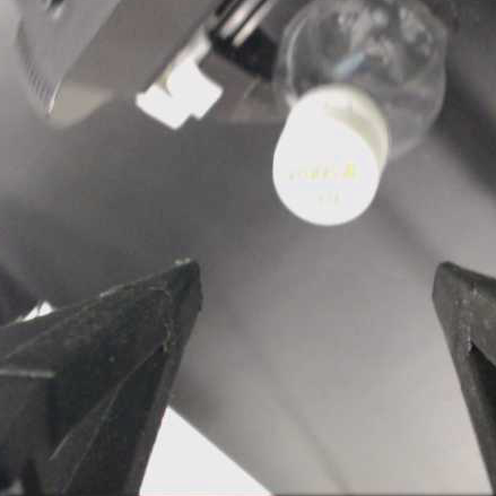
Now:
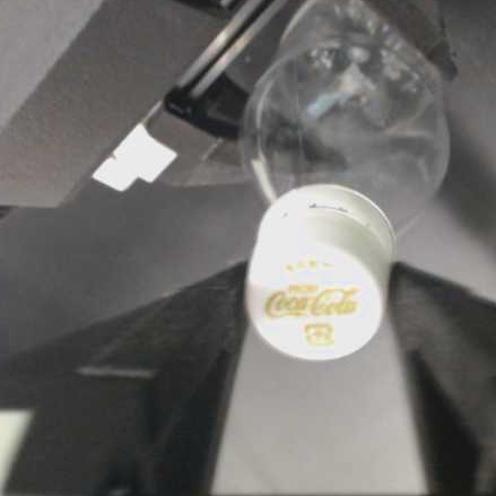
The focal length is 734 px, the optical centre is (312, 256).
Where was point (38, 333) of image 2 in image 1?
[100, 281]
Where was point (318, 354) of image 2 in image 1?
[326, 212]
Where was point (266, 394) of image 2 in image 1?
[300, 339]
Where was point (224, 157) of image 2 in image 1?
[261, 95]
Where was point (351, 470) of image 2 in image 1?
[378, 413]
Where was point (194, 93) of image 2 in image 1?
[237, 41]
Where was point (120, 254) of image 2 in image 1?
[172, 207]
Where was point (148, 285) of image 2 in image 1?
[196, 235]
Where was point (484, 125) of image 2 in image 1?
[492, 85]
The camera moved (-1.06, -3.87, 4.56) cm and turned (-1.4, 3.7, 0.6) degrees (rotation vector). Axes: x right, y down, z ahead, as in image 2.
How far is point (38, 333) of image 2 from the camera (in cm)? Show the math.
Match in image 1: (100, 281)
Lens distortion: small
Without the rotation = (100, 281) rotated by (1.4, -3.7, -0.6) degrees = (48, 266)
Parallax in y = 266 - 333 = -67 px
Pixels from centre = 266 - 256 = 10 px
Depth = (focal length * move down - pixels from centre * move ahead) / parallax = (734 * (-3.87) - 10 * 4.56) / (-67) = (-2840.58 - 45.6) / (-67) = -2886.18 / (-67) = 43.1 cm
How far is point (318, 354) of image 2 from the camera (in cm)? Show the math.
Match in image 1: (326, 212)
Lens distortion: small
Without the rotation = (326, 212) rotated by (1.4, -3.7, -0.6) degrees = (278, 194)
Parallax in y = 194 - 354 = -160 px
Pixels from centre = 194 - 256 = -62 px
Depth = (focal length * move down - pixels from centre * move ahead) / parallax = (734 * (-3.87) - (-62) * 4.56) / (-160) = (-2840.58 - (-282.72)) / (-160) = -2557.86 / (-160) = 16.0 cm
